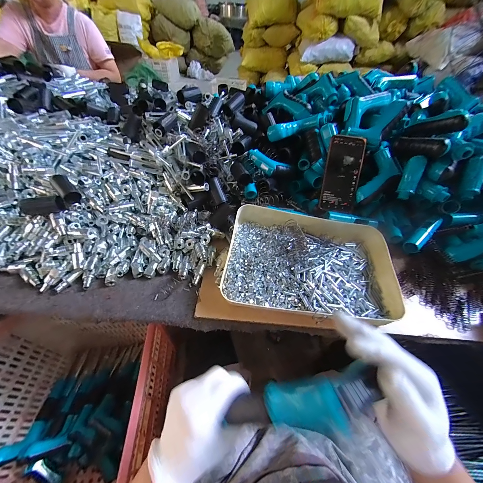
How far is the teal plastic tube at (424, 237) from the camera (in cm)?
45.1
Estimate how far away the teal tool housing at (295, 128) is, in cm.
50.4
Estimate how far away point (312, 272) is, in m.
0.397
